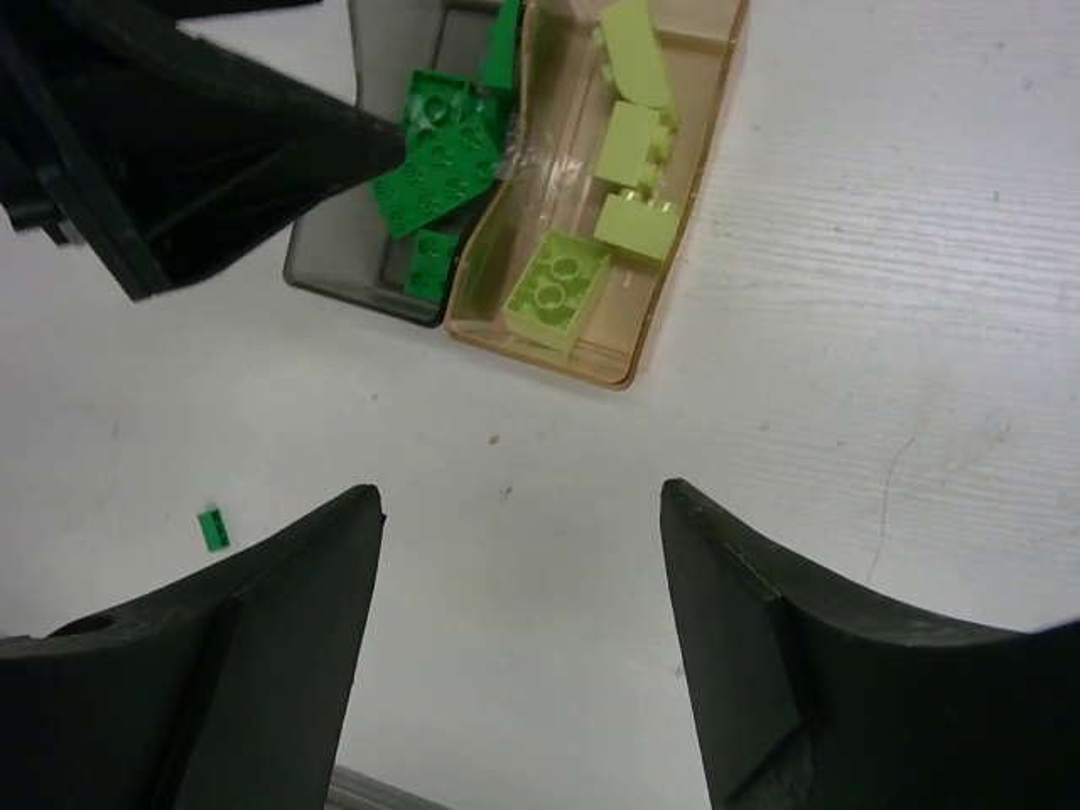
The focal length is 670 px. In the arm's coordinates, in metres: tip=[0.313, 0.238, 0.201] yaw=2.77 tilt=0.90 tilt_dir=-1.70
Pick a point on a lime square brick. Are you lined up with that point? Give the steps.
Lime square brick: at (549, 307)
Spot straight below the gripper: (642, 444)
Offset right in the picture ≈ -0.035 m
Offset up in the picture ≈ 0.062 m
Picture right, in the arm's axes = (cos(yaw), sin(yaw)) = (cos(2.77), sin(2.77)) = (-0.932, 0.363)
Picture up, in the arm's axes = (-sin(yaw), cos(yaw)) = (-0.363, -0.932)
Move = offset right × picture right + offset up × picture up = -0.035 × (-0.932, 0.363) + 0.062 × (-0.363, -0.932) = (0.010, -0.070) m
Goal = tip + move = (0.313, 0.238) + (0.010, -0.070) = (0.323, 0.168) m
Length of the move = √(0.010² + (-0.070)²) = 0.071 m
Lined up (within 0.02 m)? 0.071 ≥ 0.02, so no
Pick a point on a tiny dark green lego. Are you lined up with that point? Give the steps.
Tiny dark green lego: at (211, 523)
Spot straight below the gripper: (642, 444)
Offset right in the picture ≈ -0.250 m
Offset up in the picture ≈ -0.048 m
Picture right, in the arm's axes = (cos(yaw), sin(yaw)) = (cos(2.77), sin(2.77)) = (-0.932, 0.363)
Picture up, in the arm's axes = (-sin(yaw), cos(yaw)) = (-0.363, -0.932)
Move = offset right × picture right + offset up × picture up = -0.250 × (-0.932, 0.363) + (-0.048) × (-0.363, -0.932) = (0.250, -0.046) m
Goal = tip + move = (0.313, 0.238) + (0.250, -0.046) = (0.563, 0.192) m
Length of the move = √(0.250² + (-0.046)²) = 0.254 m
Lined up (within 0.02 m)? 0.254 ≥ 0.02, so no
